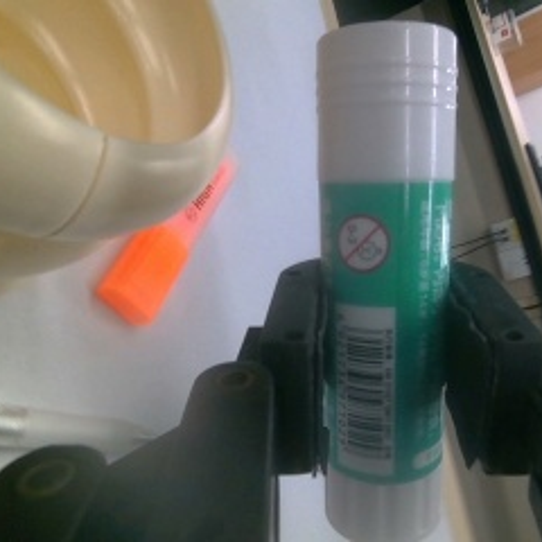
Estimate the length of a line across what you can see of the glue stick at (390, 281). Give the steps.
Physical size ≈ 2.2 cm
Endpoints: (326, 281), (448, 281)
Size in pixels = 448 − 326 = 122 px
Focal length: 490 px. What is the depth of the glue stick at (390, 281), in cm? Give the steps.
Distance from the camera = focal length × physical size / size in pixels = 490 × 2.2 / 122 = 8.8 cm
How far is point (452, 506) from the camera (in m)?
0.47
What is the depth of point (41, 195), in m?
0.08
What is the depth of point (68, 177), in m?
0.09
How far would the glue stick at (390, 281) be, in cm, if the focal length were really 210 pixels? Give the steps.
Distance from the camera = focal length × physical size / size in pixels = 210 × 2.2 / 122 = 3.8 cm
